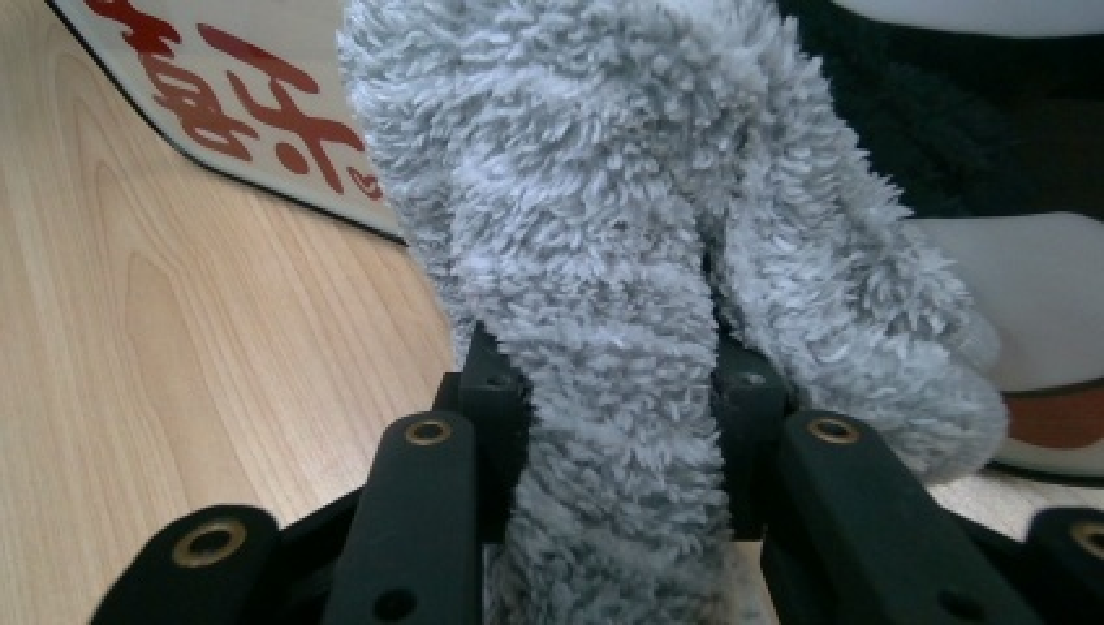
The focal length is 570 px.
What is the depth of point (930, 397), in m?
0.080
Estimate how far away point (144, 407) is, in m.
0.191
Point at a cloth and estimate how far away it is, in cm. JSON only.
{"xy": [613, 261], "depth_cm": 7.6}
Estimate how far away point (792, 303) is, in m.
0.081
